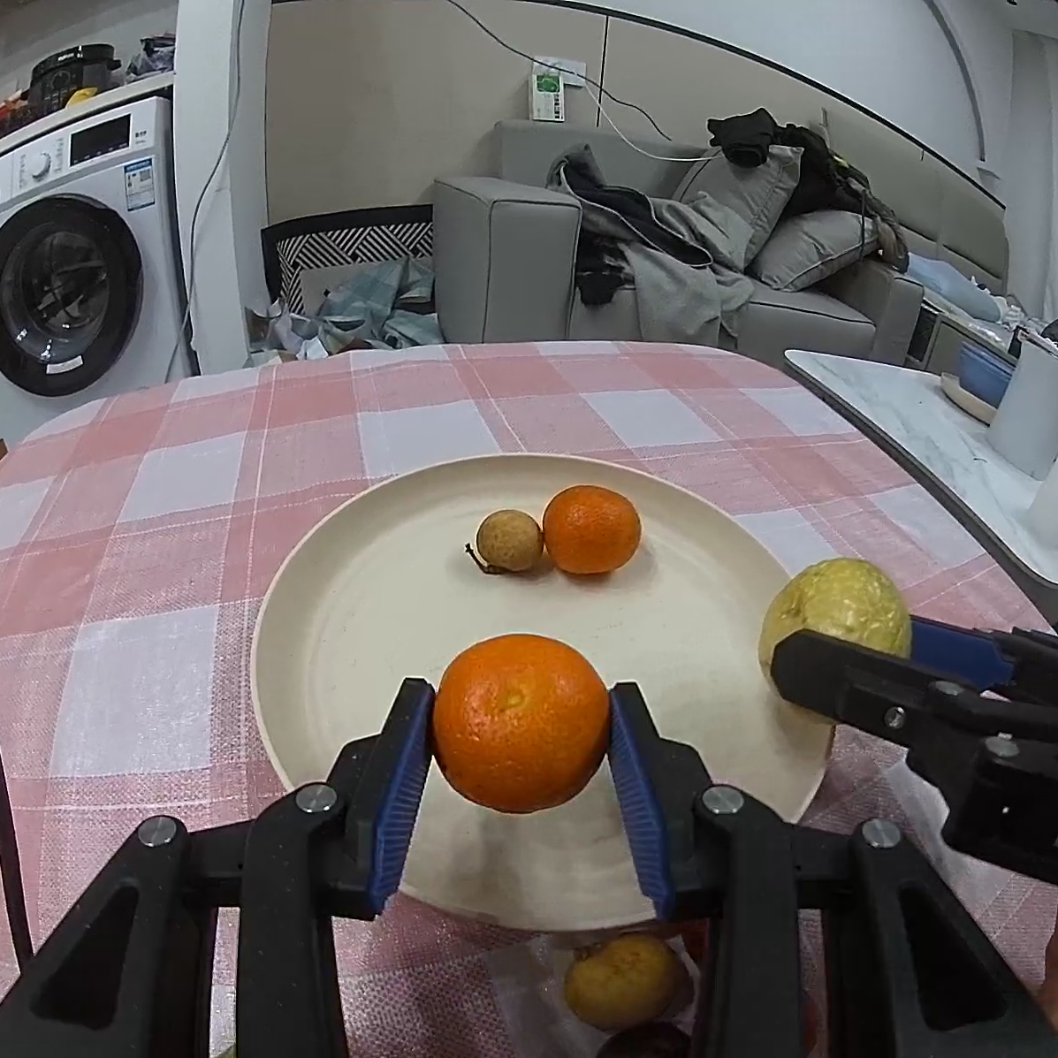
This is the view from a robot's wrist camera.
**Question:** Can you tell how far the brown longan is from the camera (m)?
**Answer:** Close to 0.21 meters.

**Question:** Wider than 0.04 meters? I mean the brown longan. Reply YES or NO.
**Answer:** NO.

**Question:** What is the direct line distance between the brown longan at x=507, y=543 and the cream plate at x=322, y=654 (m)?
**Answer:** Looks like 0.08 meters.

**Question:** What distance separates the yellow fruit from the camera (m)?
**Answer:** Its depth is about 0.09 meters.

